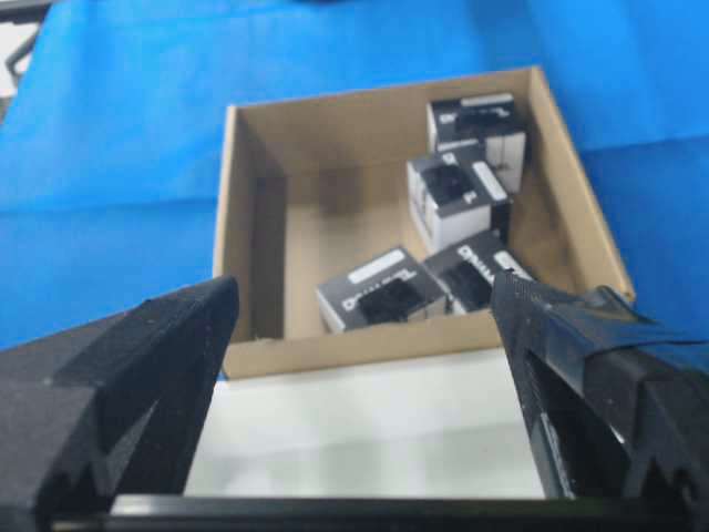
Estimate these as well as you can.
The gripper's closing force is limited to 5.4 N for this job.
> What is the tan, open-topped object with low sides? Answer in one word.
Box
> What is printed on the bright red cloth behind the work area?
The cloth is blue, not red.
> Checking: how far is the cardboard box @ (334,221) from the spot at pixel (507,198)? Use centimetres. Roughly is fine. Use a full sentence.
In the real scene, the cardboard box @ (334,221) and the spot at pixel (507,198) are separated by 13 centimeters, point to point.
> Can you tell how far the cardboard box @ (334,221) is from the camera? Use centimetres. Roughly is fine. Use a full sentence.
The distance from the camera to the cardboard box @ (334,221) is 52 centimeters.
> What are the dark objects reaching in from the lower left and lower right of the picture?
They are the fingers of the gripper.
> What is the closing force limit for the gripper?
5.4 N
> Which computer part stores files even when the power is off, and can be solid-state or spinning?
The storage drive
